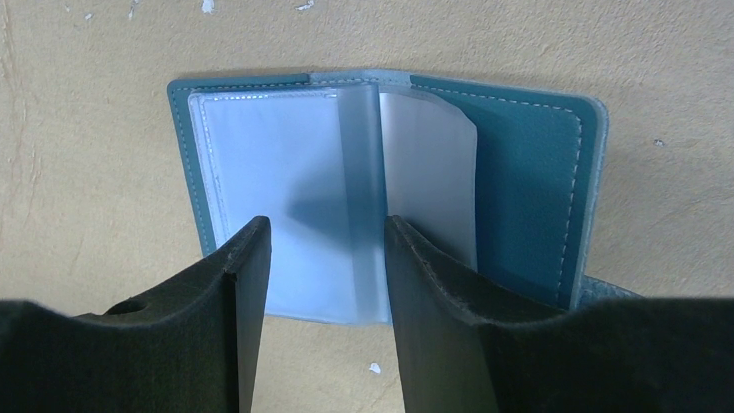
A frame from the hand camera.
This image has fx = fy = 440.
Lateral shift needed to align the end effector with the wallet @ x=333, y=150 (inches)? My estimate is 0.1 in right.
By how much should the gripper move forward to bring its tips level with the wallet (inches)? It's 0.9 in.
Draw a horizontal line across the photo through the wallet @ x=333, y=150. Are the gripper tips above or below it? In the photo, the gripper tips are below the wallet @ x=333, y=150.
